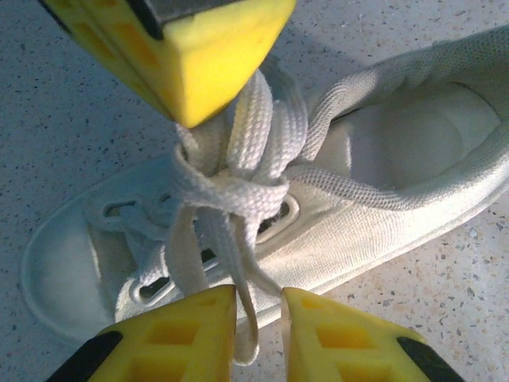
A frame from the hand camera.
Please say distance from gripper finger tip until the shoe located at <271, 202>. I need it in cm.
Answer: 3.4 centimeters.
